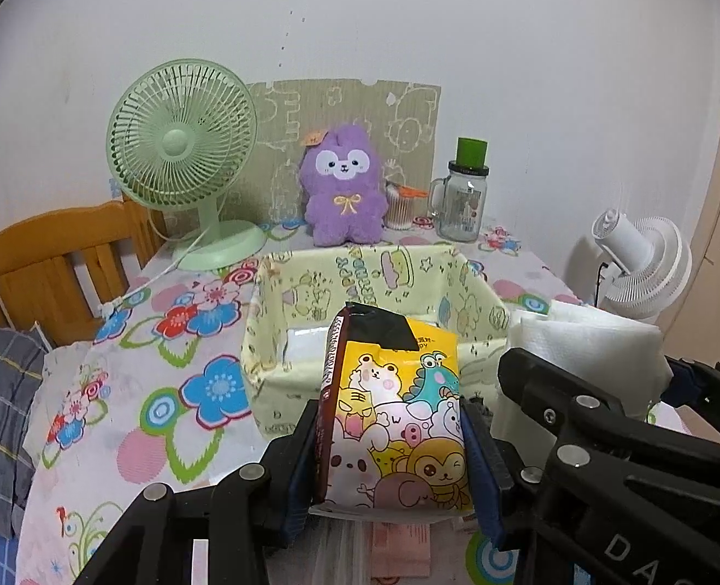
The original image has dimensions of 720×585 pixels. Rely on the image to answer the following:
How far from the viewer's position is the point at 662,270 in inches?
20.85

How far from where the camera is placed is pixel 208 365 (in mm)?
323

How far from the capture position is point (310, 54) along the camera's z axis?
1.630ft

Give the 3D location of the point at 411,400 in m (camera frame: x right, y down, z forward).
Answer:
(0.016, 0.034, 0.101)

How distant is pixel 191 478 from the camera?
0.21 m

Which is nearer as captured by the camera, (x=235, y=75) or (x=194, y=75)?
(x=194, y=75)

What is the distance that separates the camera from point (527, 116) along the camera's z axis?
0.59 m

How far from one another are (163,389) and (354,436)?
0.952 ft

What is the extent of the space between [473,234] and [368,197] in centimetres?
19.8

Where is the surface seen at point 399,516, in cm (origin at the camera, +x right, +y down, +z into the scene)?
(1.0, 6.5, 8.2)

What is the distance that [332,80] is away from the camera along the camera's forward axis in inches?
20.86

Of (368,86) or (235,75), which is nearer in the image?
(235,75)

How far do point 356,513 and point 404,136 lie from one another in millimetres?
648

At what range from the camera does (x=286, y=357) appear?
0.32 meters

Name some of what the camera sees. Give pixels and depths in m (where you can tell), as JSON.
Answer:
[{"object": "green lid", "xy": [471, 154], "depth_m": 0.510}, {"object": "yellow tissue pack", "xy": [394, 421], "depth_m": 0.095}, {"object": "green fan", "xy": [183, 159], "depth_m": 0.367}, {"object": "wooden headboard", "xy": [41, 263]}, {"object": "purple plush toy", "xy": [343, 191], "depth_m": 0.529}, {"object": "pale yellow fabric basket", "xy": [276, 355]}]

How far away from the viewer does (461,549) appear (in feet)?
0.56

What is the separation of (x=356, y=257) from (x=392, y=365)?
223 millimetres

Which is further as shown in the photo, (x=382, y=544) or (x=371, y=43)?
(x=371, y=43)
